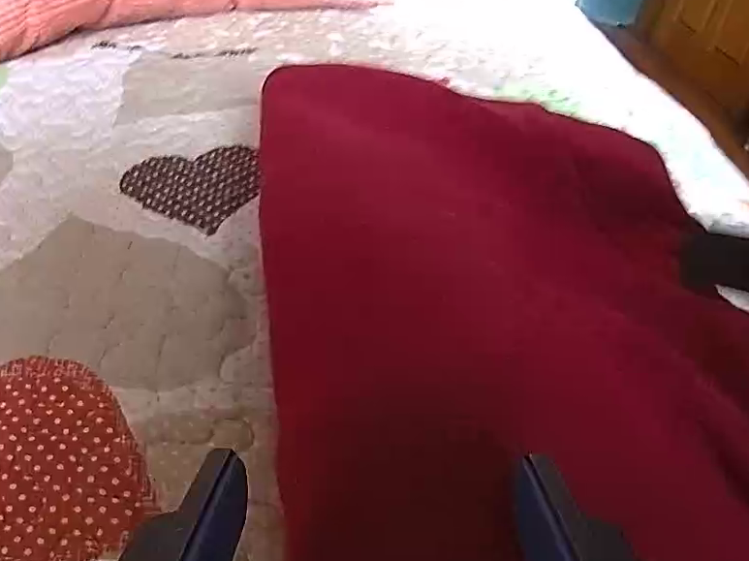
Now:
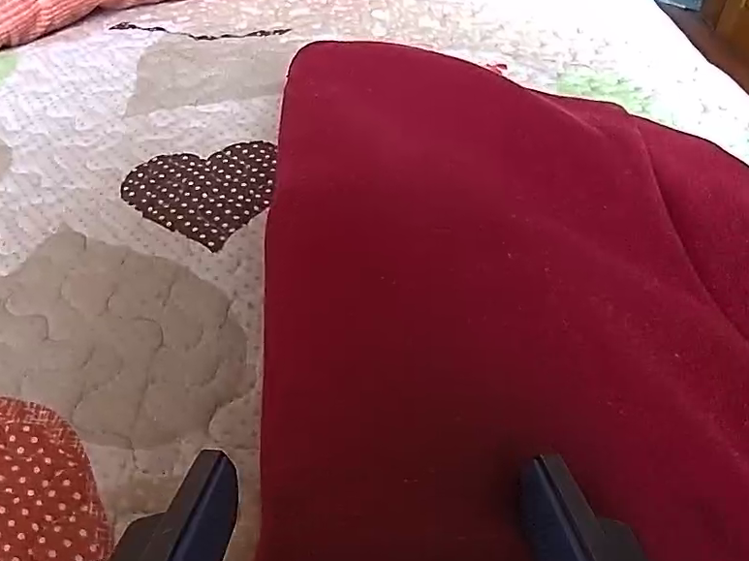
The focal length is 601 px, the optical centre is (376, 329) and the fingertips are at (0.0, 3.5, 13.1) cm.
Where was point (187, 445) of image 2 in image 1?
[202, 386]
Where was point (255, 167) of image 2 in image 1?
[237, 166]
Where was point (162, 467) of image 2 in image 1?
[183, 404]
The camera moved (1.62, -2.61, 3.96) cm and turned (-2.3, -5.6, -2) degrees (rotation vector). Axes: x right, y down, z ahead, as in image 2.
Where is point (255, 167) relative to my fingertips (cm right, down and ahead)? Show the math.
In image 1: (237, 166)
Lens distortion: small
Without the rotation = (237, 166) rotated by (2.3, 5.6, 2) degrees = (303, 139)
Parallax in x = 303 - 255 = 48 px
Pixels from centre = 303 - 376 = -73 px
Depth = (focal length * move right - pixels from centre * move ahead) / parallax = (601 * 1.62 - (-73) * 3.96) / 48 = (973.62 - (-289.08)) / 48 = 1262.7 / 48 = 26.3 cm
Right of the camera: about -5.5 cm
Down from the camera: about -7.4 cm
From the fingertips = (right, down, depth) - fingertips = (-5.5, -7.4, 26.3) - (0.0, 3.5, 13.1) = (-5.5, -10.9, 13.2) cm
Is that point where the fingertips would close? no
